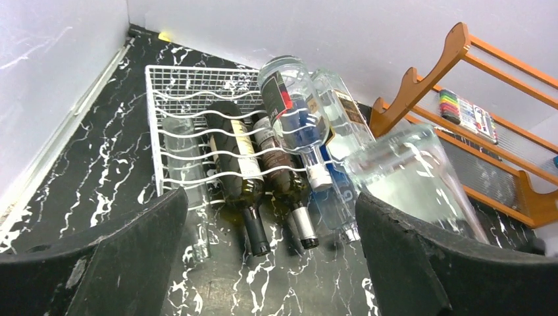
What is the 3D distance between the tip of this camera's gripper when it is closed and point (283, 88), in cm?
33.4

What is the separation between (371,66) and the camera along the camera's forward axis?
755 millimetres

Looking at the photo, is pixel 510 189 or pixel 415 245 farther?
pixel 510 189

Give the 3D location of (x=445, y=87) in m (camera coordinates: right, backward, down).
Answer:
(0.468, -0.767, -0.200)

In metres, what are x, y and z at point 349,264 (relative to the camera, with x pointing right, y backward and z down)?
(0.140, -0.528, 0.194)

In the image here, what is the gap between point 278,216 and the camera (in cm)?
53.7

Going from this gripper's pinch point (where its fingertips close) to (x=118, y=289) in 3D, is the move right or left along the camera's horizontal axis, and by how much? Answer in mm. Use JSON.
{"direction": "left", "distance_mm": 44}

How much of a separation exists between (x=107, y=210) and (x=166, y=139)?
14.6 cm

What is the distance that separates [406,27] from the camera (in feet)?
2.199

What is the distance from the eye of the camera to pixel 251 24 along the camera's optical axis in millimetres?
688

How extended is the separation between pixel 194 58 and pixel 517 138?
2.648ft

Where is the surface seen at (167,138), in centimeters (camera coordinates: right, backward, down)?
(-18.3, -49.0, -3.8)

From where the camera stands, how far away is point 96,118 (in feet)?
1.736

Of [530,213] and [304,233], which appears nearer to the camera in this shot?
[304,233]

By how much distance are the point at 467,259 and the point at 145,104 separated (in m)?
0.619

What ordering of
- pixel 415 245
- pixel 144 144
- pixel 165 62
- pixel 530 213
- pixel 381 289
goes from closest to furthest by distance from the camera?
pixel 415 245
pixel 381 289
pixel 144 144
pixel 165 62
pixel 530 213

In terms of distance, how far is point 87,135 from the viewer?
50.7cm

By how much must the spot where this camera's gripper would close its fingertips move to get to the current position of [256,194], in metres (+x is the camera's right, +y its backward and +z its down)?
(-0.026, -0.327, 0.038)

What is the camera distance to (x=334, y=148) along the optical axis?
1.588 ft

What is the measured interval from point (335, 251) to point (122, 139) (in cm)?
44.7

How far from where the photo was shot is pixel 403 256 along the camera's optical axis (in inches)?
3.71

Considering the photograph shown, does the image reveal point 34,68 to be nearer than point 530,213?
Yes

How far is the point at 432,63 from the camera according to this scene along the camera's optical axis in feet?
2.417

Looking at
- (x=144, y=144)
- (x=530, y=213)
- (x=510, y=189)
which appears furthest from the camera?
(x=510, y=189)

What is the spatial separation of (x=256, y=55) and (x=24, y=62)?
19.26 inches

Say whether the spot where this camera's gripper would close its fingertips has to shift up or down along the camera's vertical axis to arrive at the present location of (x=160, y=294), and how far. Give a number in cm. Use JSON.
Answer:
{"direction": "down", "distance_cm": 3.7}

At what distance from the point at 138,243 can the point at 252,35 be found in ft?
2.302
